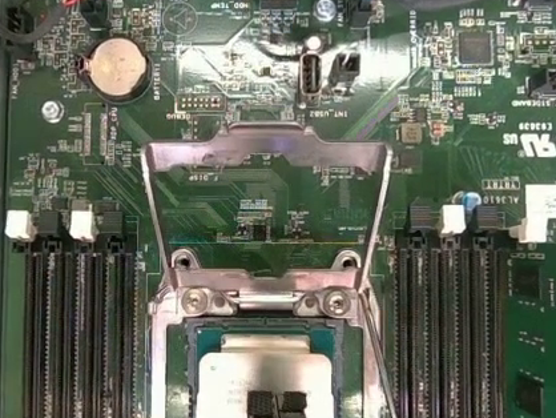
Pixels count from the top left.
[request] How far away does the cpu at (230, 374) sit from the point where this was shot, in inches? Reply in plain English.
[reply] The camera sees the cpu at (230, 374) at a depth of 6.6 in.
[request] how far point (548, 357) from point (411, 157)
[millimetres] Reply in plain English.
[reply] Straight-line distance, point (548, 357) to point (411, 157): 73 mm.
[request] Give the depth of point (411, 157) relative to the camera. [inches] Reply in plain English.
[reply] Looking through the camera, point (411, 157) is about 7.1 in away.
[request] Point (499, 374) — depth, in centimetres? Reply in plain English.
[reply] The z-distance from the camera to point (499, 374) is 17.3 cm.
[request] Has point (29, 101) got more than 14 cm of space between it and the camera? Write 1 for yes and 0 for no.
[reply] 1
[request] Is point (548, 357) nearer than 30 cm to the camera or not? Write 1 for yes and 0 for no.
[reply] 1
